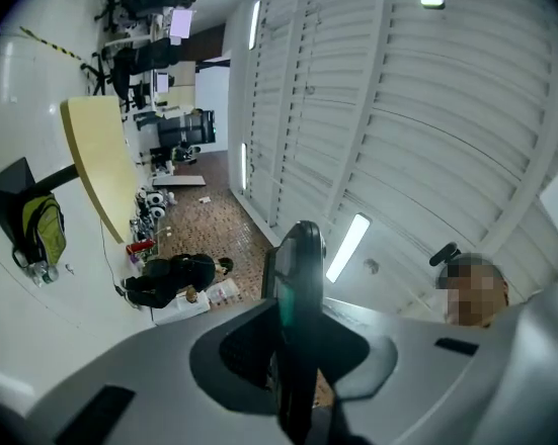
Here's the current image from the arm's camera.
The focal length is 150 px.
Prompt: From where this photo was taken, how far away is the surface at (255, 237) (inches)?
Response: about 134.7 in

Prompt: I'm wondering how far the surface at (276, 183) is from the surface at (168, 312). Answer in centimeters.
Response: about 280.6 cm

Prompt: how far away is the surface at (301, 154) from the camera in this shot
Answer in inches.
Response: about 92.1 in

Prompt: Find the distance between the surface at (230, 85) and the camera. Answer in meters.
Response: about 3.047 m

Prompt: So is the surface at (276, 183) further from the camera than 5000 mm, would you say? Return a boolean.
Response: false

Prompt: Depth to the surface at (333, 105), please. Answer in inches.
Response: about 62.5 in

